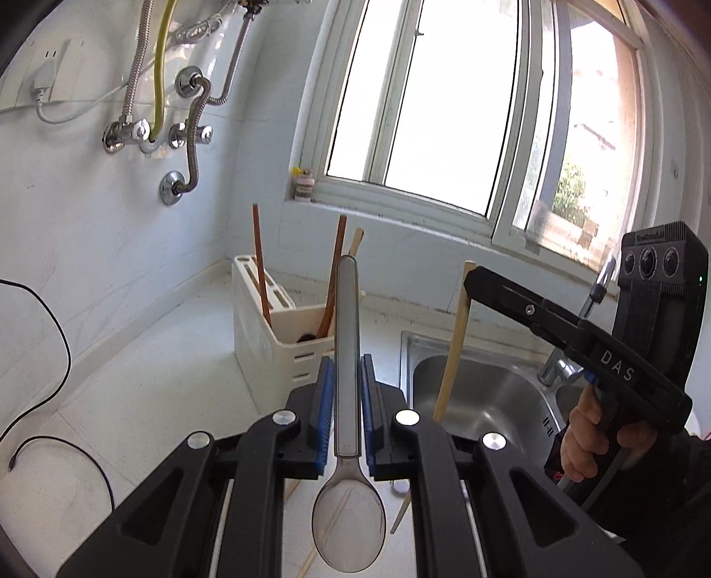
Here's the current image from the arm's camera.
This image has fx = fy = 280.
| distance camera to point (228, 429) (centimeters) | 29.2 |
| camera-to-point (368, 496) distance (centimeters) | 9.8 |
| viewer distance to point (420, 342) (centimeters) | 58.3 |
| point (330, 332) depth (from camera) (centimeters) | 28.0 |
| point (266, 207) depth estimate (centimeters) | 62.1 |
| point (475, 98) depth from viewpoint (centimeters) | 54.6 |
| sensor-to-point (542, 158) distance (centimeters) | 53.8 |
